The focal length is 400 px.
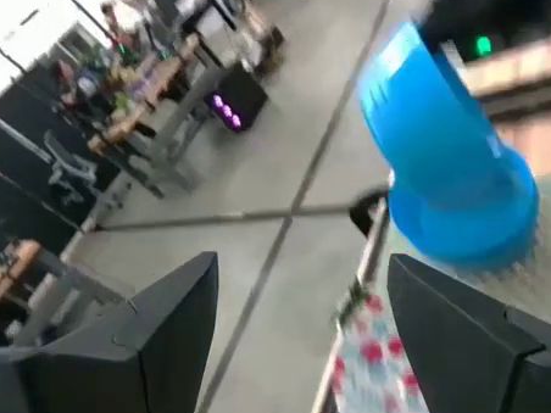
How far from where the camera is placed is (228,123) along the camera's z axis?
402.7 cm

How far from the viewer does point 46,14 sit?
14.472 ft

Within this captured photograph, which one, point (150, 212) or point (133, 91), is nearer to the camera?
point (133, 91)

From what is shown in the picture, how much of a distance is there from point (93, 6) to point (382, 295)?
5.231 m

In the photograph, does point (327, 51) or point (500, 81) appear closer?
point (500, 81)

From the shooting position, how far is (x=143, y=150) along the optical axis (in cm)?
373.2

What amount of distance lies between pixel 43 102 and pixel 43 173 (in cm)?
82.6

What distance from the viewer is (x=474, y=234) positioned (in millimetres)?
325

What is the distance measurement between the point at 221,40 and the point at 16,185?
2955 millimetres

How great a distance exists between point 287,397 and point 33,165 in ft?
14.268

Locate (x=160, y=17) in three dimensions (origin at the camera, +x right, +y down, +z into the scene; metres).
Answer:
(-1.311, -2.152, 4.465)

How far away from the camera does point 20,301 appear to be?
120.90 inches

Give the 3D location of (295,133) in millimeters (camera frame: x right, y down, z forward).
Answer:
(167, -608, 3291)

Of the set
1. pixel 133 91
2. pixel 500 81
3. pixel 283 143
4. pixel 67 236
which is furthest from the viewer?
pixel 67 236

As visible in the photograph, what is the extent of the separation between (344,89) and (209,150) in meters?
1.773

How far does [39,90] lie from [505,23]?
16.814 feet

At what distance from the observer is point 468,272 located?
1.150 ft

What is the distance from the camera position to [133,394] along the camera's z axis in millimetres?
54

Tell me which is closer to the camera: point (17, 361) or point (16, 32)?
point (17, 361)

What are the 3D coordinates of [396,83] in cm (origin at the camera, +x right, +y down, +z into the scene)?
(6.2, -6.3, 20.2)

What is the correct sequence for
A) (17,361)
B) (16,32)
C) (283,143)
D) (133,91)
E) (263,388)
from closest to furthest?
(17,361), (263,388), (283,143), (133,91), (16,32)

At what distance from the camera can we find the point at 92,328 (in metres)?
0.064

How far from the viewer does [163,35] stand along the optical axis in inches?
176.54
